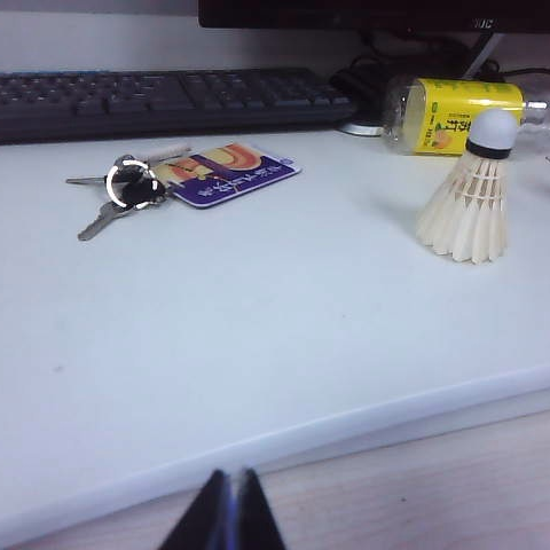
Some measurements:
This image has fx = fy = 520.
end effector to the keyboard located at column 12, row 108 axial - 358 mm
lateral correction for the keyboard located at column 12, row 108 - Left
